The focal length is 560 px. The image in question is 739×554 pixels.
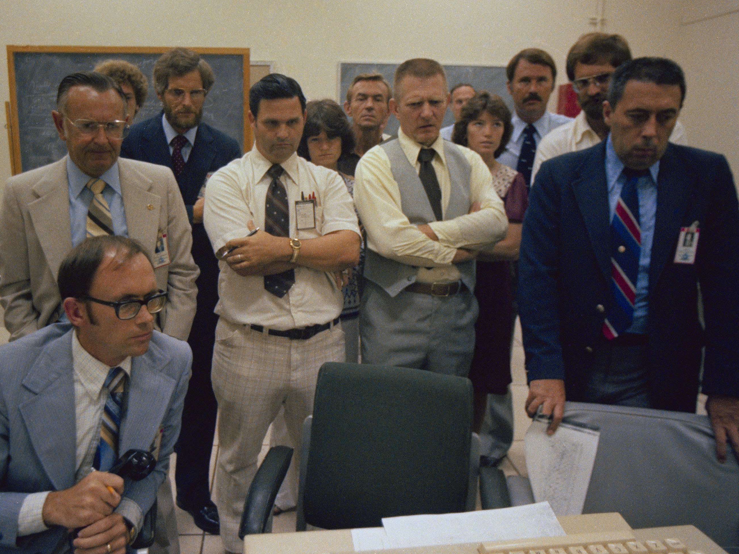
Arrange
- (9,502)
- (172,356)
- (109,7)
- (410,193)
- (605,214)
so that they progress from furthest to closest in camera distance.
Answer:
(109,7) > (410,193) > (605,214) > (172,356) > (9,502)

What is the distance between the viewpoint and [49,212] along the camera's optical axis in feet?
5.40

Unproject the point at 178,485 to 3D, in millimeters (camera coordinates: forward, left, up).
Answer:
(2374, 834, -909)

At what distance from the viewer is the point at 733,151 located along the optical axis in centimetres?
488

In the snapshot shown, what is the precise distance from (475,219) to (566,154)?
0.39 m

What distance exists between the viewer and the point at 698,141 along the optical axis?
527 cm

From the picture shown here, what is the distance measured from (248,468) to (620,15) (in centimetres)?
535

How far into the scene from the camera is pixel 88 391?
50.2 inches

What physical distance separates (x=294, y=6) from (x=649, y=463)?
475cm

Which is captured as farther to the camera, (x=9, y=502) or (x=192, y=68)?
(x=192, y=68)

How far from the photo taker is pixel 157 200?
1.84 m

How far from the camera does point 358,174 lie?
208cm

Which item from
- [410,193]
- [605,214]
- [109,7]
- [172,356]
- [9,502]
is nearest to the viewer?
[9,502]

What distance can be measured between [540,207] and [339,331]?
804 millimetres

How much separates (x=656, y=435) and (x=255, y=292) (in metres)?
1.23

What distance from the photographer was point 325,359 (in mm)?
1957

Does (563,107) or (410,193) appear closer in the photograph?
(410,193)

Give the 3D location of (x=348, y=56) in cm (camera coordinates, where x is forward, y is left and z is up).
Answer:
(509, 20, 203)

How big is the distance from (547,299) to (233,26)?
4340mm

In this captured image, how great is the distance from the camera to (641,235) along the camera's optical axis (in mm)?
1643

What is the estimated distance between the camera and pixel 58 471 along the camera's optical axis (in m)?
1.18

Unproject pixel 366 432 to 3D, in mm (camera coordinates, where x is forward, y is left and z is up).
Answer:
(1504, 11, -419)

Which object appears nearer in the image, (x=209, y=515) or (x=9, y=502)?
(x=9, y=502)
